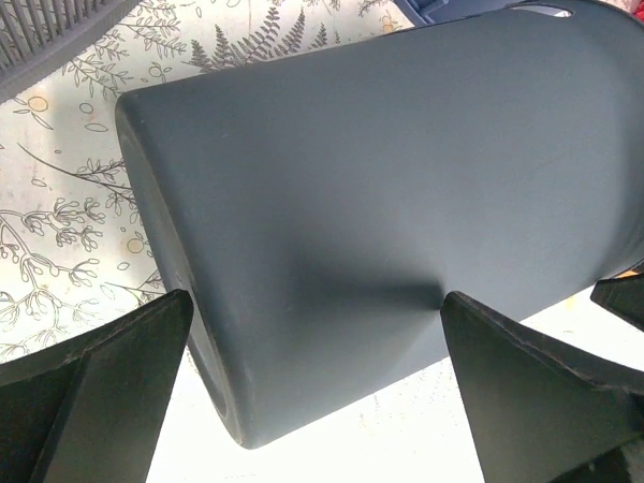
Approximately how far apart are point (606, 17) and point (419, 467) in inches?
14.51

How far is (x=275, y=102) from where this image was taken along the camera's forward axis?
0.133m

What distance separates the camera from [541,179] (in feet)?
0.498

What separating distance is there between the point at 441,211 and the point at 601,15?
12.4 cm

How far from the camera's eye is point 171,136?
122 mm

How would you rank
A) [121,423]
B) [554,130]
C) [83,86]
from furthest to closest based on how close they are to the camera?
1. [83,86]
2. [554,130]
3. [121,423]

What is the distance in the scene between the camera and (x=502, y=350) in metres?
0.101

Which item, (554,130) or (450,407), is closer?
(554,130)

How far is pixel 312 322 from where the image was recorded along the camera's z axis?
12.7 cm

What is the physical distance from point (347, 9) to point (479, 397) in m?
0.299

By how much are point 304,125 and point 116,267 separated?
170 mm

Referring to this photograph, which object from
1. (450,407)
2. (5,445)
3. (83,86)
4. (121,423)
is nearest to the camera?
(5,445)

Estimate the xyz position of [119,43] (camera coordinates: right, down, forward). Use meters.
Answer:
(-0.116, -0.114, 0.240)

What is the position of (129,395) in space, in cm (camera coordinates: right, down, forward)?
(-4.8, 3.9, 10.4)

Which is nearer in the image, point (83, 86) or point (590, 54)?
point (590, 54)

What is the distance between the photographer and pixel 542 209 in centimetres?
15.3

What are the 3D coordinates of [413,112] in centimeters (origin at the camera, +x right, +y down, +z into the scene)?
(3.1, -4.3, 13.9)

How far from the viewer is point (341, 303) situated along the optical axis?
0.129 m

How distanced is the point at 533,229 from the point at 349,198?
74 millimetres

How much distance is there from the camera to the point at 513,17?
0.173m

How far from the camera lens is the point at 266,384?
126mm

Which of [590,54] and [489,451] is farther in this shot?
[590,54]

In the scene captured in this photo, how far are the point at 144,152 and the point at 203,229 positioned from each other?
0.030 meters
